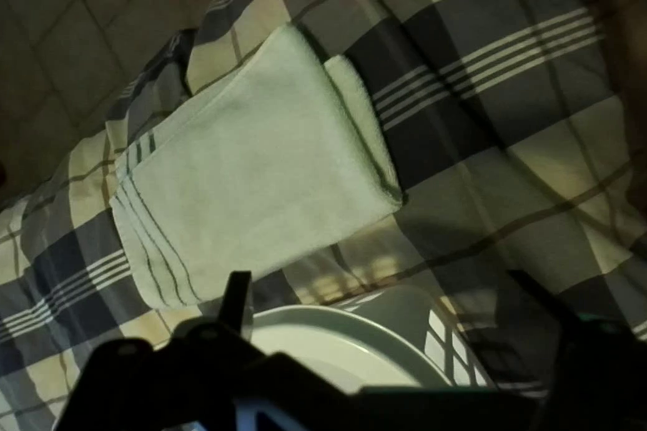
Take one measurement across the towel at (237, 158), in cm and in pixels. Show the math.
Actual span ≈ 22.9 cm
Opposite edges: (205, 89), (286, 264)
Apparent span = sqrt((286 - 205)^2 + (264 - 89)^2) = 193 px
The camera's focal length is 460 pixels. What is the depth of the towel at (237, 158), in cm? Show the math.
Depth = focal length * actual span / apparent span = 460 * 22.9 / 193 = 54.6 cm
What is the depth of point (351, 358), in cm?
24.4
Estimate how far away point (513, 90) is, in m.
0.43
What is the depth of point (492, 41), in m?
0.44
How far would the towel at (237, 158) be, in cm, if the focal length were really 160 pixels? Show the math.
Depth = focal length * actual span / apparent span = 160 * 22.9 / 193 = 19.0 cm
